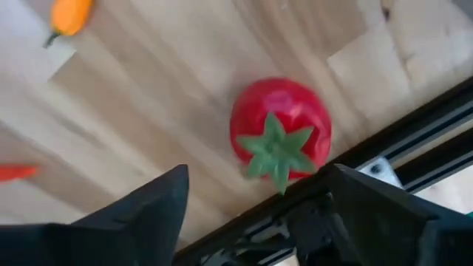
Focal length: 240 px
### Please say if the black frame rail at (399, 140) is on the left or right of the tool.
right

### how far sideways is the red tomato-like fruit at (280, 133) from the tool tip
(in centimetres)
1.1 cm right

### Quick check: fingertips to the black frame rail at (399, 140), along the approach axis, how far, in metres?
about 0.087 m

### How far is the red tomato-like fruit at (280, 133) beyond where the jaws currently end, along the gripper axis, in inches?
about 1.2 in

